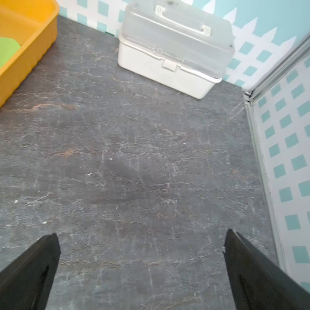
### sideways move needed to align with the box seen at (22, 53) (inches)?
I'd say 8.1 in left.

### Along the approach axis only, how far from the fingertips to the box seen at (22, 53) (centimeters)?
The box seen at (22, 53) is 28.0 cm ahead.

